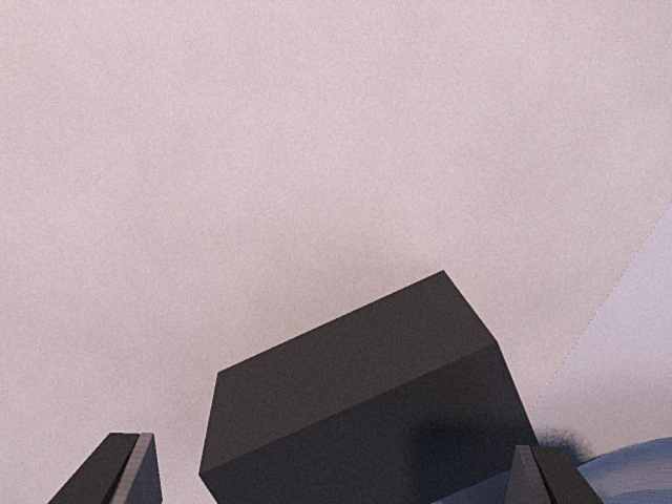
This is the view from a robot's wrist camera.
Q1. The block at [369, 408] or the spot at [602, 404], which one's closer? Reply in plain English.
A1. Between the spot at [602, 404] and the block at [369, 408], the one more in the foreground is the block at [369, 408].

Q2. Is the spot at [591, 140] nearer than 6.9 cm to the camera or not? (Y/N)
A2. N.

Q3. Report the depth value at the spot at [239, 80]. [centimeters] Reply in plain English.
A3. The spot at [239, 80] has a depth from the camera of 13.2 cm.

Q4. Camera-to-spot at [211, 33] range in centimeters? Reply in plain English.
A4. From the viewpoint of this photo, the spot at [211, 33] is 12.8 cm away.

Q5. what is distance between the block at [369, 408] and the spot at [279, 476]
[centimeters] Reply in plain English.
A5. From the block at [369, 408] to the spot at [279, 476] it is 2.3 cm.

Q6. Is distance camera to the spot at [279, 476] smaller than 6 cm? (Y/N)
A6. N.

Q7. Please estimate how far the spot at [591, 140] lies from the spot at [602, 404]. [centimeters] Reply in plain English.
A7. The Euclidean distance from the spot at [591, 140] to the spot at [602, 404] measures 7.4 cm.

